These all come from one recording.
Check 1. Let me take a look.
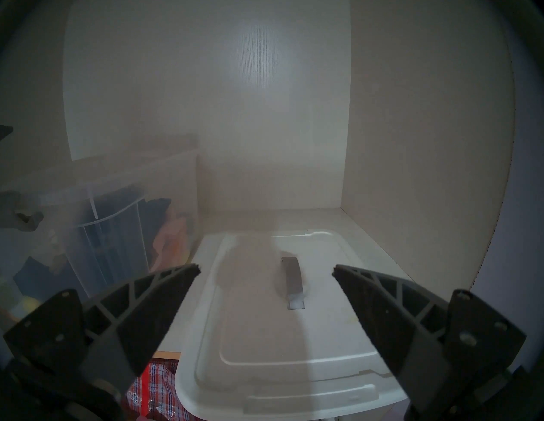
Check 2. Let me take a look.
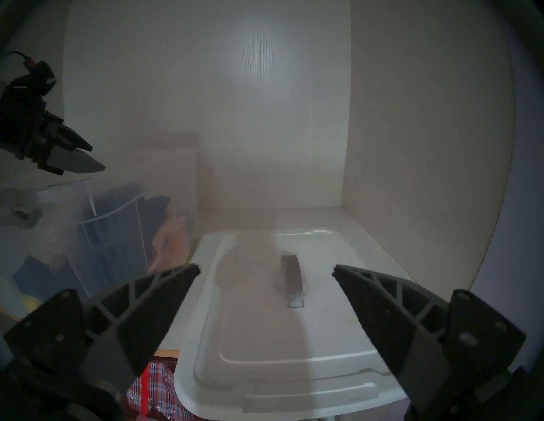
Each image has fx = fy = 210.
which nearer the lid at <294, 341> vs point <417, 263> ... lid at <294, 341>
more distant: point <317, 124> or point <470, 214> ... point <317, 124>
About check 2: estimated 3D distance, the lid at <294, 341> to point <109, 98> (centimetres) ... 81.4
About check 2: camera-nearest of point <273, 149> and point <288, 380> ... point <288, 380>
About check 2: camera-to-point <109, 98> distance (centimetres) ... 56.3
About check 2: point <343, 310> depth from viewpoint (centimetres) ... 29.4
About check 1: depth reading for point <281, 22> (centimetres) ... 52.3
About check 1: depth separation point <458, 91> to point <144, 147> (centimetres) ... 39.3
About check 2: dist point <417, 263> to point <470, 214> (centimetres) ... 14.5
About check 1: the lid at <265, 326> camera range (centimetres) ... 27.6
